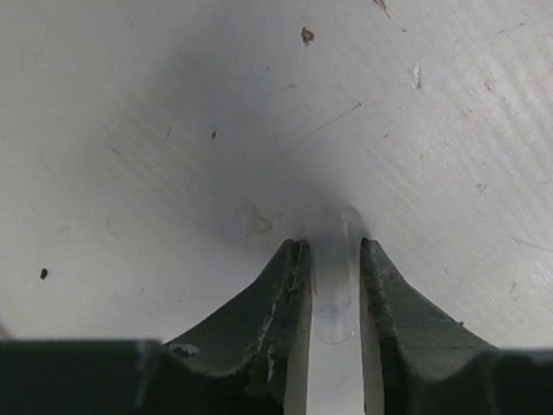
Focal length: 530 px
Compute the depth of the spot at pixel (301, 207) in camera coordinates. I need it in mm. About 146 mm
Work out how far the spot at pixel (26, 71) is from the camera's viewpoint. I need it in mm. About 136 mm
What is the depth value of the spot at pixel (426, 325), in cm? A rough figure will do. About 8 cm
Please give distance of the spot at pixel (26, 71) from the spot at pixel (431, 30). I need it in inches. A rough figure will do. About 4 in
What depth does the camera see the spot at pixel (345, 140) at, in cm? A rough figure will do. About 14 cm
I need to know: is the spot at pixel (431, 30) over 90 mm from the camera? Yes
